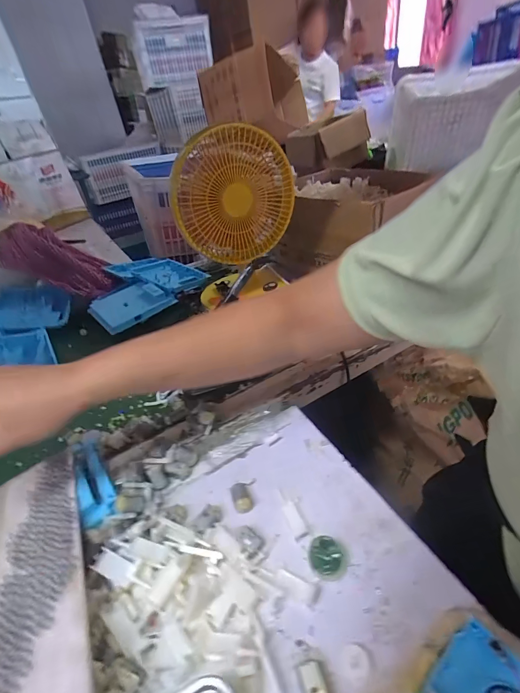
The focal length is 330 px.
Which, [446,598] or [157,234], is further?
[157,234]

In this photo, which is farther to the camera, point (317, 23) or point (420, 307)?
point (317, 23)

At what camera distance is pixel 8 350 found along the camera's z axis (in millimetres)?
610

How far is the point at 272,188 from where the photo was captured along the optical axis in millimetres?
570

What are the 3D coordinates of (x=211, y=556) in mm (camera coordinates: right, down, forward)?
(-46, 200, 309)

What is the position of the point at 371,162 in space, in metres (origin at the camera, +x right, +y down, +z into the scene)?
(0.494, -0.814, 1.441)

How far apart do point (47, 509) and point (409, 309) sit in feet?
1.273

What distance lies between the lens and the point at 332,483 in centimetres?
36.2

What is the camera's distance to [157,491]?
376 mm

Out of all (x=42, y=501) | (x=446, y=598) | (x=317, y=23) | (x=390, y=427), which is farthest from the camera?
(x=317, y=23)

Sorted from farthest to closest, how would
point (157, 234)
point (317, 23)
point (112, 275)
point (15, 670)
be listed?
point (317, 23) → point (157, 234) → point (112, 275) → point (15, 670)

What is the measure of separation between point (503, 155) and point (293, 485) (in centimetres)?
33.9

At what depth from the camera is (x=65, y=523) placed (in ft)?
1.030

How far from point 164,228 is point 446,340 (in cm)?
126.0

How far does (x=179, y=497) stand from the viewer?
0.376m

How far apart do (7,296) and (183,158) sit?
581 mm

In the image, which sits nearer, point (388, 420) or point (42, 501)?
point (42, 501)

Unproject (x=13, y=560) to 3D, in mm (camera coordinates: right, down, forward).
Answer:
(-223, 194, 294)

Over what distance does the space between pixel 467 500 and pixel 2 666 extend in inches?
21.51

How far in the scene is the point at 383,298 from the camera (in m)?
0.256

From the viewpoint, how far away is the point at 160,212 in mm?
1269

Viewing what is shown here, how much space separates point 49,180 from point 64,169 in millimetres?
79

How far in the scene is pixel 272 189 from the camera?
0.572 m
